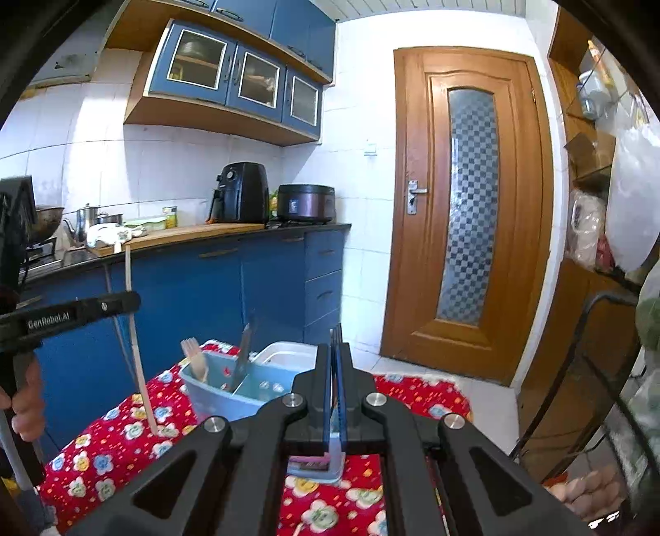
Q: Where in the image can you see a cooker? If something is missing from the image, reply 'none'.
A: (305, 202)
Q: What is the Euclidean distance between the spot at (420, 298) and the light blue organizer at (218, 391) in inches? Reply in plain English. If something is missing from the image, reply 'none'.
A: Close to 49.4 inches.
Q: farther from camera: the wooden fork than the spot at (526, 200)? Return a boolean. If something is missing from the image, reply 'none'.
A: False
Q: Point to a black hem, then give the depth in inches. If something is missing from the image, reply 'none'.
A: none
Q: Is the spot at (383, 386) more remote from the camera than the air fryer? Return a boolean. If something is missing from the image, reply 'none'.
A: False
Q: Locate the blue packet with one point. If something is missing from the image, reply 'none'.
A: none
